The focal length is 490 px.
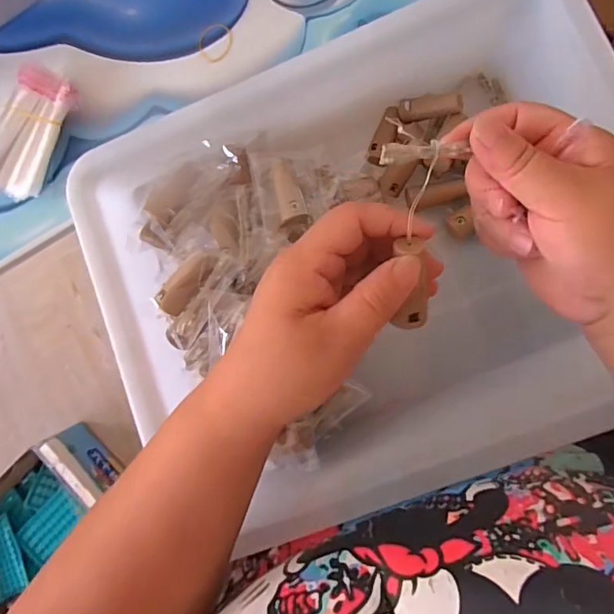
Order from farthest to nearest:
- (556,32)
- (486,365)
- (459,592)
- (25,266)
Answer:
(25,266)
(486,365)
(556,32)
(459,592)

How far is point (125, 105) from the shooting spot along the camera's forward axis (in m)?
0.385

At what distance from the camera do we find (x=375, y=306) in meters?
0.227

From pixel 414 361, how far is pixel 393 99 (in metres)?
0.220

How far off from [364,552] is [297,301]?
0.123 meters

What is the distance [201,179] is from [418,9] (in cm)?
20.1

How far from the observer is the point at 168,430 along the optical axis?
0.856 ft

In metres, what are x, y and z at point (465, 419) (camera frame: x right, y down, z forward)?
(0.106, 0.069, 0.342)

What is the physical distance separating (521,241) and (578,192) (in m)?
0.036

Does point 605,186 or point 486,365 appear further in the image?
point 486,365

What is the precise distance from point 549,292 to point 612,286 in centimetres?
3.2

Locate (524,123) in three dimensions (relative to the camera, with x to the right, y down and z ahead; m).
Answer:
(0.107, -0.092, 0.225)

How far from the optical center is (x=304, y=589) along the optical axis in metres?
0.249

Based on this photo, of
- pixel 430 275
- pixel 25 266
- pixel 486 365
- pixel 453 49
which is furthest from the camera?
pixel 25 266

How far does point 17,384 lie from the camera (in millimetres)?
1037

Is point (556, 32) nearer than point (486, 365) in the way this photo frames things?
Yes

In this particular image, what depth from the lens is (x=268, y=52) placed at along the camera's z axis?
1.211 ft

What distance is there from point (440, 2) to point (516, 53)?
77mm

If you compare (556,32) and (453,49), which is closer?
(556,32)

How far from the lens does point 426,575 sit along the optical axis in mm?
234

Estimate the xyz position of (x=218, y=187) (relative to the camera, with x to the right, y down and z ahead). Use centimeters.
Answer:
(-6.6, -9.4, 35.8)

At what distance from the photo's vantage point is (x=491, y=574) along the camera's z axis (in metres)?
0.223

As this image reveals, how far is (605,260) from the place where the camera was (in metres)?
0.208
